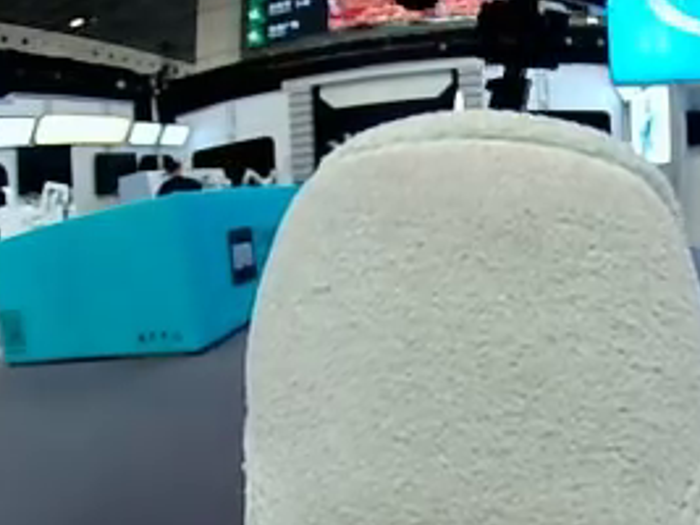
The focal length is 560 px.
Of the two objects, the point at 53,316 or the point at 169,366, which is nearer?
the point at 169,366

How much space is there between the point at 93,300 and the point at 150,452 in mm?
275

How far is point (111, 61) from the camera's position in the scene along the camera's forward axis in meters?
6.393

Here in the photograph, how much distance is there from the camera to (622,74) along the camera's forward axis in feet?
4.579

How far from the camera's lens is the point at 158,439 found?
29.9 cm

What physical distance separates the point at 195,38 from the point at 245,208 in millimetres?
6882

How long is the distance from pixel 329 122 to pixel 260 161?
3.052ft

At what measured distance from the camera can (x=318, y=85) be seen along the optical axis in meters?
6.629

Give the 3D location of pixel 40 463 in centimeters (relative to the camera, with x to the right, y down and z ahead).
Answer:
(-19.5, 10.3, 28.4)

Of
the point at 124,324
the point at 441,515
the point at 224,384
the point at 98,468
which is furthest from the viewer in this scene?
the point at 124,324

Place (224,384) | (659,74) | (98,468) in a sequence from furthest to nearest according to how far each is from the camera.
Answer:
(659,74), (224,384), (98,468)

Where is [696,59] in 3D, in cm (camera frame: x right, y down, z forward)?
(87.1, -60.9, 123.0)

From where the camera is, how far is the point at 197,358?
0.470m

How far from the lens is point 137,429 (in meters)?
0.320

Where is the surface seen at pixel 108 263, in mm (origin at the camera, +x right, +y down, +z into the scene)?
(-230, -10, 494)

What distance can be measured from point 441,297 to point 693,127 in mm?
5715

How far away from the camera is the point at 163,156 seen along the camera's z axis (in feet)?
22.928

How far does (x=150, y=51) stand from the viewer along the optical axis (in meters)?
6.511

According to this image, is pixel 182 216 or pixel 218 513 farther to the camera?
pixel 182 216

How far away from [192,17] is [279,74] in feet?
4.748

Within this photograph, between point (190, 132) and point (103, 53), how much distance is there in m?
1.655

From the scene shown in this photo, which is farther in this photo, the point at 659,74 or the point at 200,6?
the point at 200,6

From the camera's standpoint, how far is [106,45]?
6.273 metres
